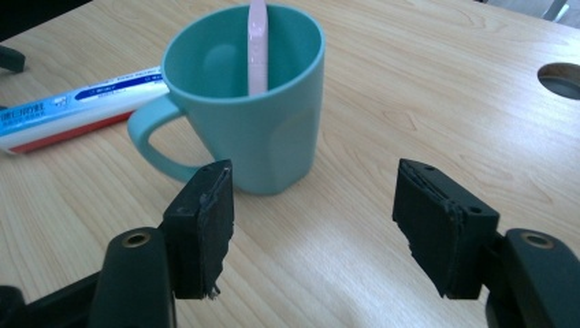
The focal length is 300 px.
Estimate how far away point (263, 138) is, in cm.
15.9
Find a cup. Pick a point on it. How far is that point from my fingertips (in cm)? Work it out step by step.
Where the fingertips would meet: at (313, 181), depth ≈ 11.2 cm
Cup: at (256, 130), depth ≈ 15.2 cm
Ahead = object depth - fingertip depth = 15.2 - 11.2 = 4.0 cm
Right of the fingertips ≈ -2.6 cm
Down from the fingertips ≈ -2.3 cm
Distance = √(ahead² + right² + down²) = √(4.0² + (-2.6)² + (-2.3)²) = 5.3 cm
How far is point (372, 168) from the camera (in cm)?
22.4
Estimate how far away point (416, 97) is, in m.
0.262
